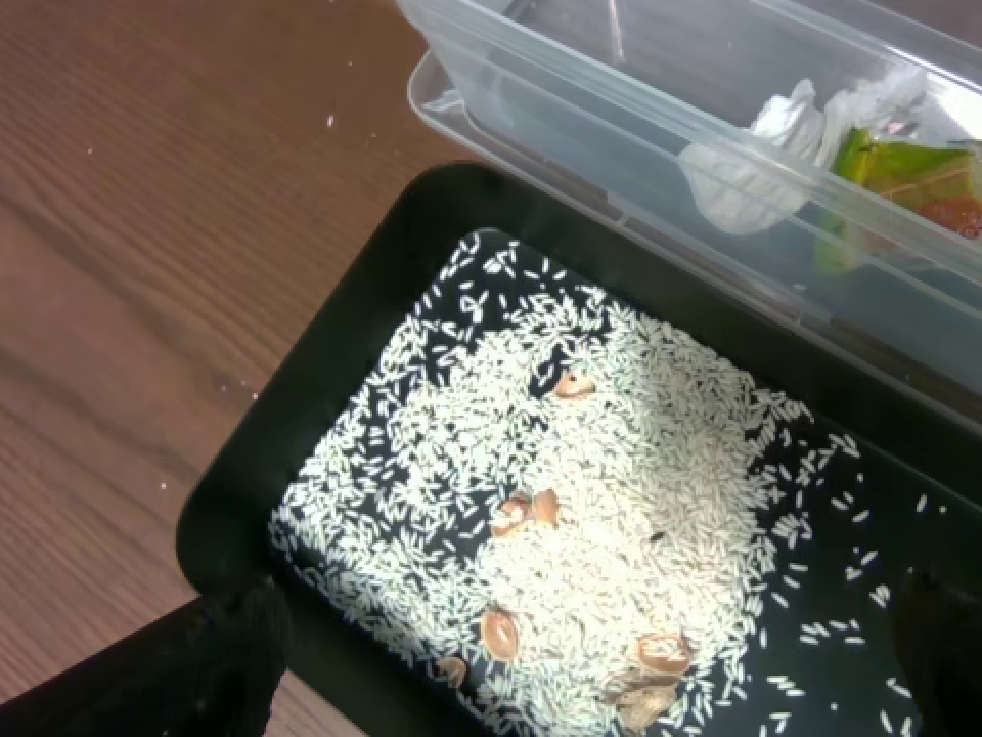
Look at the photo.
Horizontal alignment with the black tray located at column 463, row 197 requires moving which way, left or right? Answer: left
Approach-axis distance from fingertips to the black tray located at column 463, row 197, please. (Unit: millimetres) Roughly is fine. Just the number. Answer: 205
What's the vertical misalignment between the gripper heading and the black tray located at column 463, row 197, seen in the wrist cam (millimetres)? Roughly is fine. Just the number. Count up as positive. Answer: 16
